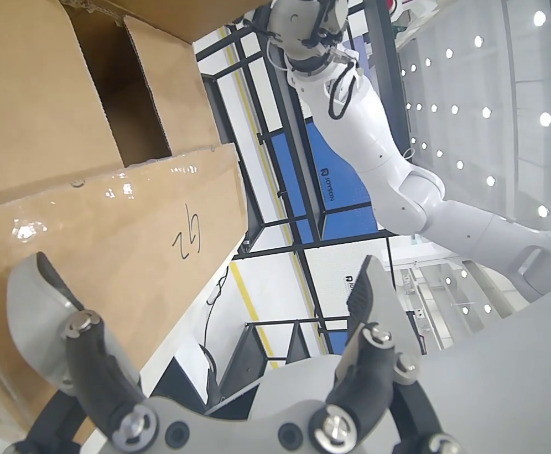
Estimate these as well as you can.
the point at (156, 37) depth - 24 cm
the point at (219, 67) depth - 234 cm
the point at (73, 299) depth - 8 cm
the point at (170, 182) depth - 21 cm
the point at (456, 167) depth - 468 cm
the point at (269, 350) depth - 207 cm
